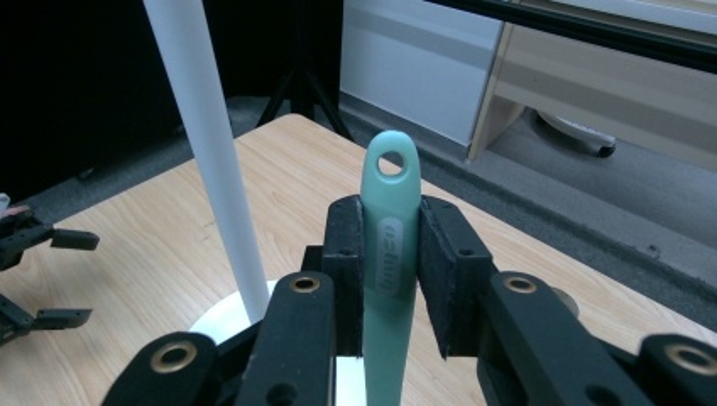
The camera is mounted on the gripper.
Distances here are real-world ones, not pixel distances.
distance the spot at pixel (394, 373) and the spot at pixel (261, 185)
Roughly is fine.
18 inches
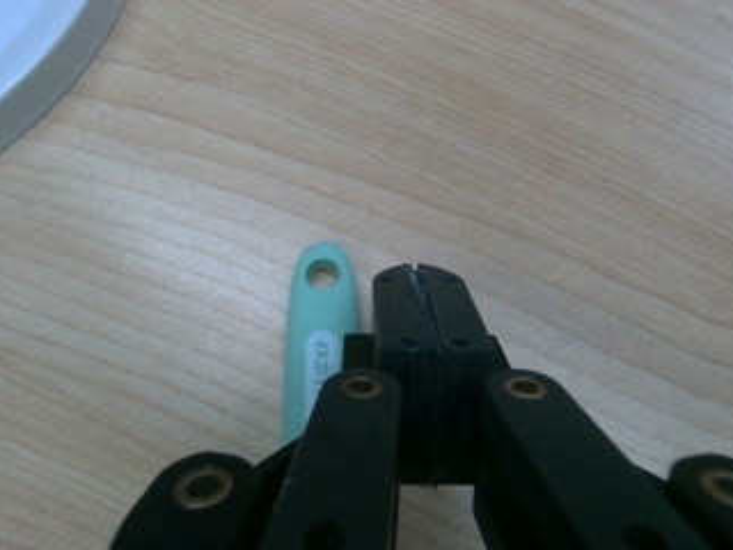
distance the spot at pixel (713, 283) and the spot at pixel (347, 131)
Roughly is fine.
4 inches
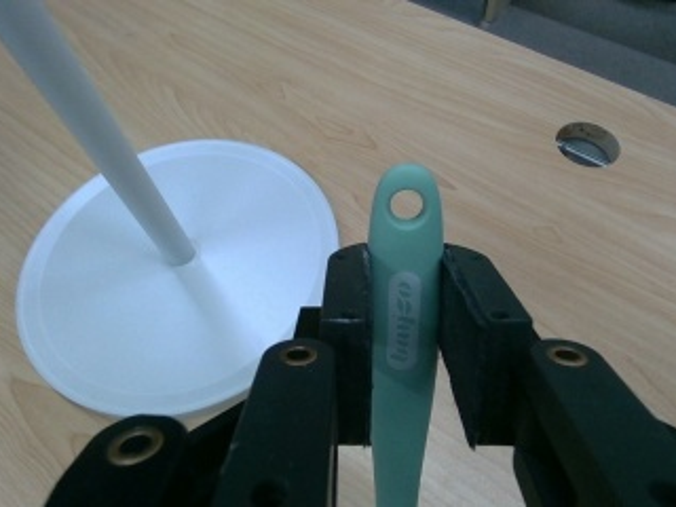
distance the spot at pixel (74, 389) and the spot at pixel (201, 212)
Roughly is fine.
5 inches
